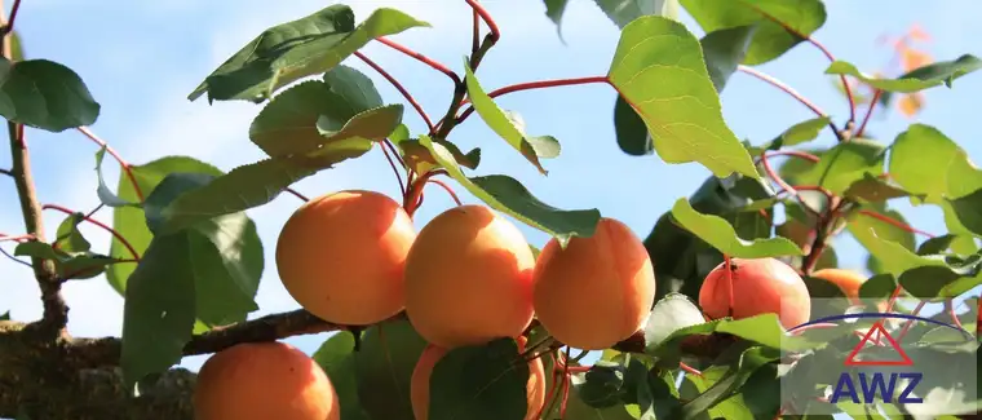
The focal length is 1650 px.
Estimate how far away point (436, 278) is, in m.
0.566
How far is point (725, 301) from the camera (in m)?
0.635
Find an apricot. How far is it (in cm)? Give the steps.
Position in the image: (346, 256)
Edges: (312, 313), (384, 195)
Size in pixels = sqrt((384 - 312)^2 + (313 - 195)^2) = 138 px
Physical size: about 4.9 cm
Depth = focal length * physical size / size in pixels = 1650 * 4.9 / 138 = 58.6 cm
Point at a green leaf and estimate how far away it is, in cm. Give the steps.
Position in the image: (299, 51)
Edges: (188, 97), (425, 22)
Size in pixels = sqrt((425 - 188)^2 + (97 - 22)^2) = 249 px
Physical size: about 8.5 cm
Depth = focal length * physical size / size in pixels = 1650 * 8.5 / 249 = 56.3 cm
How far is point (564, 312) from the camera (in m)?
0.563
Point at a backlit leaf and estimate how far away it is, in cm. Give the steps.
Position in the image: (676, 96)
Edges: (629, 23), (726, 175)
Size in pixels = sqrt((726 - 629)^2 + (175 - 23)^2) = 180 px
Physical size: about 6.2 cm
Depth = focal length * physical size / size in pixels = 1650 * 6.2 / 180 = 56.8 cm
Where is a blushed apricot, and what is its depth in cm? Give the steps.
Position in the image: (469, 278)
Edges: (456, 346), (481, 206)
Size in pixels = sqrt((481 - 456)^2 + (346 - 206)^2) = 142 px
Physical size: about 5.0 cm
Depth = focal length * physical size / size in pixels = 1650 * 5.0 / 142 = 58.1 cm
